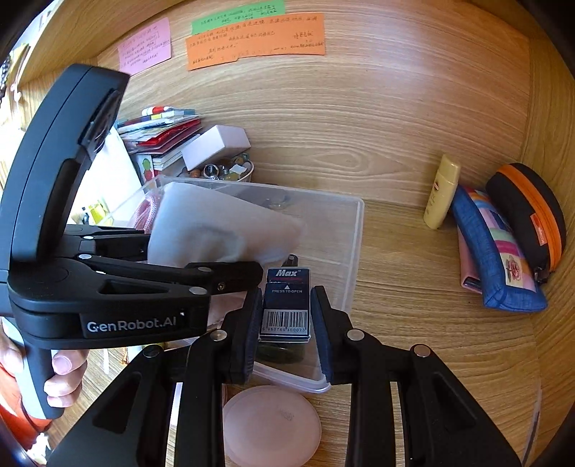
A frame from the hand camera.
Seen from the camera, the spot at (202, 112) lies at a depth of 30 centimetres.
The photo places the pink disc seen at (272, 423) at a depth of 9 centimetres.
Along the camera's viewing axis, the pouch seen at (215, 223) is 13 centimetres out.
The scene depth at the spot at (397, 373) is 6 centimetres.
Along the camera's viewing axis, the spot at (191, 389) is 5 centimetres out.
The photo places the spot at (173, 283) at a depth of 9 centimetres.
Comparing the spot at (237, 148) with the spot at (461, 253), the nearer to the camera is the spot at (461, 253).
The camera sees the spot at (362, 156) at a depth of 28 centimetres.
